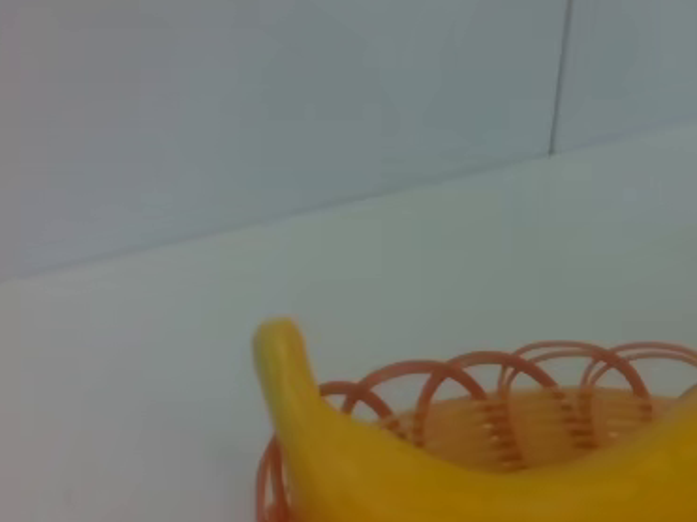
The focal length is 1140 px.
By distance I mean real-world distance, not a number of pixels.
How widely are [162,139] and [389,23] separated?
0.142m

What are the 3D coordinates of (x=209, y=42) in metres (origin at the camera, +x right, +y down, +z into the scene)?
(-0.063, -0.099, 0.524)

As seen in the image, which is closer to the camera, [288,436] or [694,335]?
[288,436]

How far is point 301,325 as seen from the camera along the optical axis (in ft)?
1.590

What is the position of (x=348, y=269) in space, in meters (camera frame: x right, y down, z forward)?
(0.000, 0.004, 0.545)

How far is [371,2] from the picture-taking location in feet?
1.901

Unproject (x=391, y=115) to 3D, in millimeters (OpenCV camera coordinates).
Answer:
(23, -79, 620)

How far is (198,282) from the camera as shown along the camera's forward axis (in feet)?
1.708

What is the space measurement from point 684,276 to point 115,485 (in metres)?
0.313

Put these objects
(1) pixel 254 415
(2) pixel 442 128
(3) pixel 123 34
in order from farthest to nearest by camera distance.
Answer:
1. (2) pixel 442 128
2. (3) pixel 123 34
3. (1) pixel 254 415

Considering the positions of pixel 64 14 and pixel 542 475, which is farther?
pixel 64 14

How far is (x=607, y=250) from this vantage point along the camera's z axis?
1.923ft

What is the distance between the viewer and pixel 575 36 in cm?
70.0

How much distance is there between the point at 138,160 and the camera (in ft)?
1.717

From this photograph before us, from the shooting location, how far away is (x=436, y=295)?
0.520 metres

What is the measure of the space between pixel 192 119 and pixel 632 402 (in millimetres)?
267

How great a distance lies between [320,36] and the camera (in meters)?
0.566

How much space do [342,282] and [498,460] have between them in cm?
20.0

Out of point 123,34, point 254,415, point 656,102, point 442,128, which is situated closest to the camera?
point 254,415

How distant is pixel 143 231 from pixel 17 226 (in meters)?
0.064

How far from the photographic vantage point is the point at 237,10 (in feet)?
1.730

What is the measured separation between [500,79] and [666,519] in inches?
16.21

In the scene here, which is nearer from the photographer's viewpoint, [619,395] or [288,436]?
[288,436]
